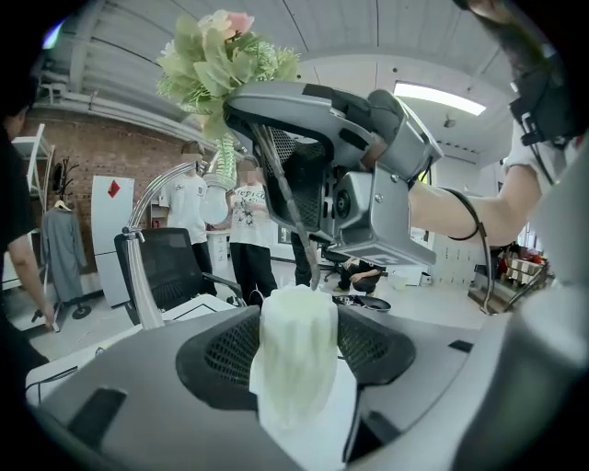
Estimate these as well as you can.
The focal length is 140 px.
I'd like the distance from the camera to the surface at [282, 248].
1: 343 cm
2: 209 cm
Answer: 1
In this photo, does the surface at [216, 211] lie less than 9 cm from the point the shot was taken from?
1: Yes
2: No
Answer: 2
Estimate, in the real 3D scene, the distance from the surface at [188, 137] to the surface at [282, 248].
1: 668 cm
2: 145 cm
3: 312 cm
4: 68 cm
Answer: 3
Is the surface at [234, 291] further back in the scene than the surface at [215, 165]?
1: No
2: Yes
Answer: 2
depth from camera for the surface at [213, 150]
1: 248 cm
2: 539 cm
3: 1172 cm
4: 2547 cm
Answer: 1
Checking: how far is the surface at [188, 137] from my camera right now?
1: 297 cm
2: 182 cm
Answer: 2
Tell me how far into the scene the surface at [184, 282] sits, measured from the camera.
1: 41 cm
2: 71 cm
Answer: 2
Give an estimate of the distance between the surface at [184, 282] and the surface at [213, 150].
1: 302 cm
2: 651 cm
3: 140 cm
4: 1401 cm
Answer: 1
